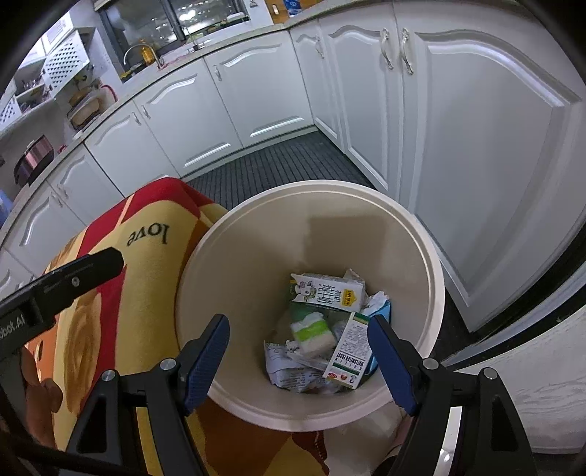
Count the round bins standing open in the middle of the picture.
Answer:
There is one round bin.
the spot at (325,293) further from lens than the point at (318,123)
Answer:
Nope
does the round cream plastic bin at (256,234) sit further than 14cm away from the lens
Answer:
Yep
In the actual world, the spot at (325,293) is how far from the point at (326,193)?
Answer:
15.8cm
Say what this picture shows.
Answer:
It shows a round cream bin with some crumpled packaging at the bottom, set in a kitchen beside a striped cloth and white cabinets.
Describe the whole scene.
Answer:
A wide-angle view looks down into a cream bin holding discarded wrappers and packaging, with black gripper parts at the edges of the frame. To the left is a red, yellow and brown striped cloth, and white kitchen cabinets with metal handles curve around the back and right. A countertop with a sink tap and a window are visible at the upper left, above a dark floor.
